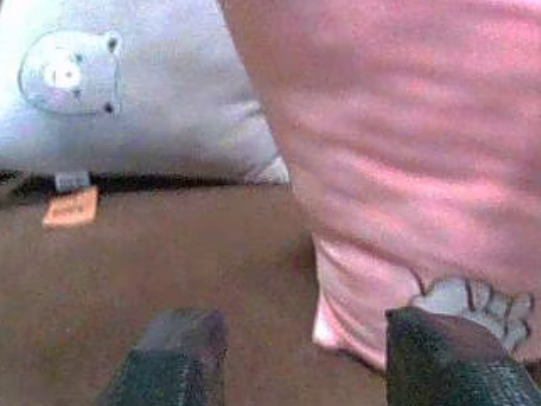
the spot at (42,71) depth estimate = 544 millimetres
more distant of the spot at (150,120) / the spot at (275,16) = the spot at (150,120)
further back: the spot at (74,71) or the spot at (374,246) = the spot at (74,71)
the spot at (474,307) depth value = 379 millimetres
camera-to-spot at (300,138) distance = 372 millimetres
